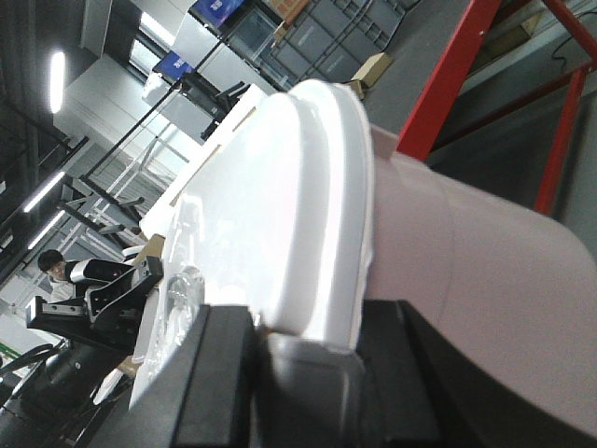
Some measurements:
- which nearer the white bin located at (485, 253) or point (395, 259): point (395, 259)
- point (296, 206) camera depth: 11.6 cm
- viewer distance to point (473, 341): 14.6 cm
- depth to point (326, 425): 9.0 cm
